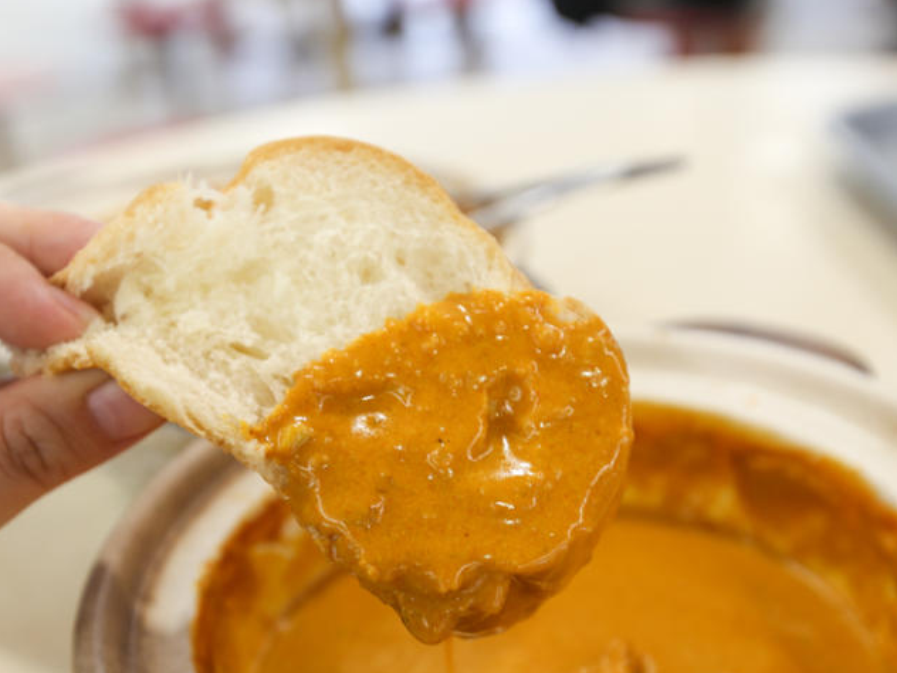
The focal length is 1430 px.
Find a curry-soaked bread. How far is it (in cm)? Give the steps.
Location: (264, 278)
Endpoints: (21, 368), (456, 210)
Span in the image = sqrt((456 - 21)**2 + (368 - 210)**2) = 463 px
Physical span ~ 7.8 cm
Depth = focal length * physical span / span in the image = 1430 * 7.8 / 463 = 24.1 cm
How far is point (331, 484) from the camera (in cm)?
22.1
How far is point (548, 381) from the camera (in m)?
0.23
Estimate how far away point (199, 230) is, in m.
0.24
